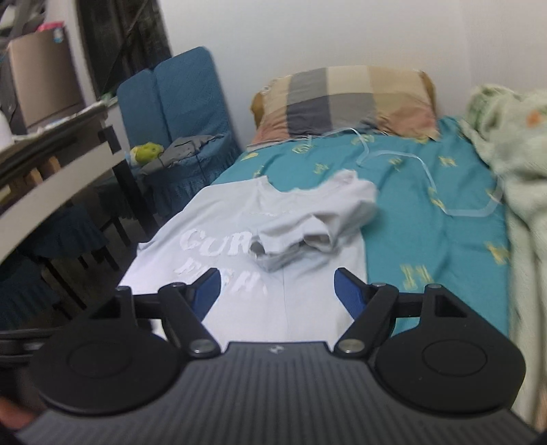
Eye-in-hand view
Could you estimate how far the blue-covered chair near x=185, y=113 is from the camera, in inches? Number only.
50.4
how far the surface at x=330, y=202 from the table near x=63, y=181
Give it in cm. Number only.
71.5
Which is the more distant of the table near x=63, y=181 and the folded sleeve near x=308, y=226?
table
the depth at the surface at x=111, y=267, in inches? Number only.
47.6
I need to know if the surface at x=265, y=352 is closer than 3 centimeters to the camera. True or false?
False.
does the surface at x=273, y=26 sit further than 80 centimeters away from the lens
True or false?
True.
